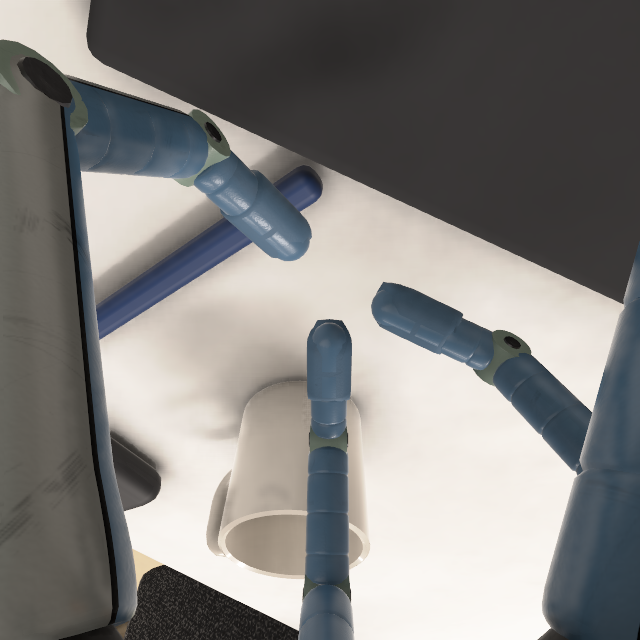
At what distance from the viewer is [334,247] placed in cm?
24.8

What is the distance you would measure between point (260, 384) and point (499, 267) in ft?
0.531

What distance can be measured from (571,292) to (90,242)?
253mm

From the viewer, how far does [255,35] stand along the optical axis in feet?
0.546

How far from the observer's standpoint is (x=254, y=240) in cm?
13.2

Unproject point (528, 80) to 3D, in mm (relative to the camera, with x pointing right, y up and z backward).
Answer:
(74, 85, -174)

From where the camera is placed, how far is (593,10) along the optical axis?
0.159 metres

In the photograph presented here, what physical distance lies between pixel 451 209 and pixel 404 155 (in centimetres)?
3.2

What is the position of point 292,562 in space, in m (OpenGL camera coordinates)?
(-0.017, -0.149, -0.302)

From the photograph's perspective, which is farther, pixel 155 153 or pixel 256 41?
pixel 256 41

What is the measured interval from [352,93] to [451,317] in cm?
9.2

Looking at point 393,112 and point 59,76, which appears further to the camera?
point 393,112

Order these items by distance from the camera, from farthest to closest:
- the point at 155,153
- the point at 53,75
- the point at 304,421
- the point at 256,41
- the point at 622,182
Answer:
1. the point at 304,421
2. the point at 622,182
3. the point at 256,41
4. the point at 155,153
5. the point at 53,75

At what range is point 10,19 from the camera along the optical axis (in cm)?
18.4

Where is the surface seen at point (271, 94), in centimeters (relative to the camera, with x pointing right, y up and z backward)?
(-1.8, 8.2, -17.9)

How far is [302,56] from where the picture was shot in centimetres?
17.0

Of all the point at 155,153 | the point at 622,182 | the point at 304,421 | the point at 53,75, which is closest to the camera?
the point at 53,75

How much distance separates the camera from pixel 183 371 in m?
0.312

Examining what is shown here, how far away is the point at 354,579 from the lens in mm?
522

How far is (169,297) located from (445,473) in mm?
250

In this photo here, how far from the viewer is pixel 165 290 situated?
0.248 meters

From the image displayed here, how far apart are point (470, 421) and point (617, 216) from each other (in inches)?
6.88

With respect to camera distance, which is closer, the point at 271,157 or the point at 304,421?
the point at 271,157
